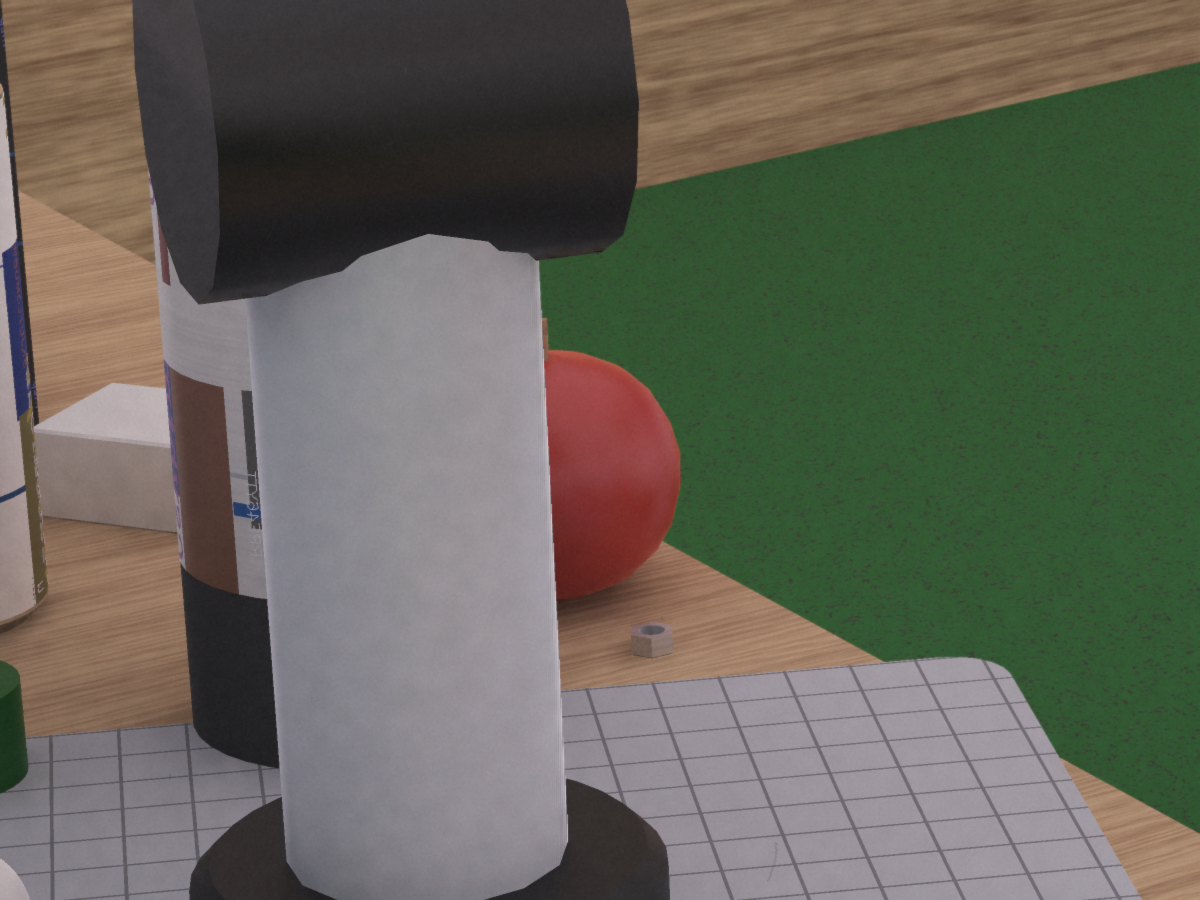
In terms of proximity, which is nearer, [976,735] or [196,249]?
[196,249]

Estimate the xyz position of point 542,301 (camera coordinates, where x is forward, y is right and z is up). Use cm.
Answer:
(357.4, -4.7, 12.0)

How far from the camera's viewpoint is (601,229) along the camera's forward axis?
0.789m

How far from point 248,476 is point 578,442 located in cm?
11.0

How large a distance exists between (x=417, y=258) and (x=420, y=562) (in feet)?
0.187

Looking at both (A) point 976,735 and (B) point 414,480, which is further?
(A) point 976,735

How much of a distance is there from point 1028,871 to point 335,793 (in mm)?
166

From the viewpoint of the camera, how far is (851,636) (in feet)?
9.287

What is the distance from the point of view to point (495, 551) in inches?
31.50

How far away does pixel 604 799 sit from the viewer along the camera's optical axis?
33.88 inches

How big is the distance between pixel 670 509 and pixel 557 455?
37mm

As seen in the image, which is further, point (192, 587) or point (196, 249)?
point (192, 587)

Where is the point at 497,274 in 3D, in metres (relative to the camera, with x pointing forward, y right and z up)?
(0.786, -0.018, 0.031)

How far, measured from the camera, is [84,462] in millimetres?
1131

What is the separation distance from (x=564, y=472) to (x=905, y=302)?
8.221 ft

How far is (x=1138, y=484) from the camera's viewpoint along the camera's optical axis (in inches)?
121.43

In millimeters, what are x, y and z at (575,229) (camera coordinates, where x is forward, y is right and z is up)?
(787, -4, 39)

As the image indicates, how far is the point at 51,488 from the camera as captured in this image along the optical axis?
3.734 ft

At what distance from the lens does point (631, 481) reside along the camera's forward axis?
104.2 centimetres

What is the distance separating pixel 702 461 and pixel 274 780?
2212 millimetres

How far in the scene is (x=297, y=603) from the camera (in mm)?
807
